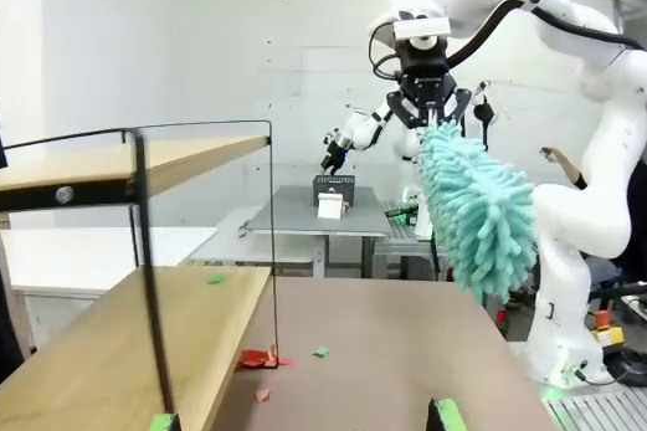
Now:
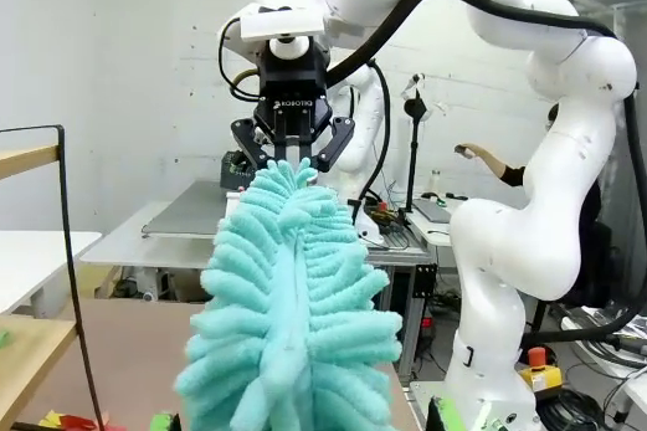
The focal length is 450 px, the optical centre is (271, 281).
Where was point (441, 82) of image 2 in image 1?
[503, 88]
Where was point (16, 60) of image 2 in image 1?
[109, 74]
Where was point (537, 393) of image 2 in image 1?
[603, 347]
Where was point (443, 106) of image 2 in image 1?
[508, 110]
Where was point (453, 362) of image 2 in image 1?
[537, 316]
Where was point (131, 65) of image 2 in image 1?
[211, 79]
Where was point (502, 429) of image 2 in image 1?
[577, 372]
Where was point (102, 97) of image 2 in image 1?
[185, 110]
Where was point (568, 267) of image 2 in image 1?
[621, 232]
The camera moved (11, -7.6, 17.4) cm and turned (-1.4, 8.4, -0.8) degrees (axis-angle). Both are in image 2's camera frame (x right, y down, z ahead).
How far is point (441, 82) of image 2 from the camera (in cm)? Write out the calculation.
In image 1: (503, 88)
Lens distortion: too large to triangulate
Depth by eye: about 292.4 cm
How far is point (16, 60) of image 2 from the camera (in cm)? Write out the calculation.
In image 1: (109, 74)
Lens distortion: too large to triangulate
Depth by eye: about 181.0 cm
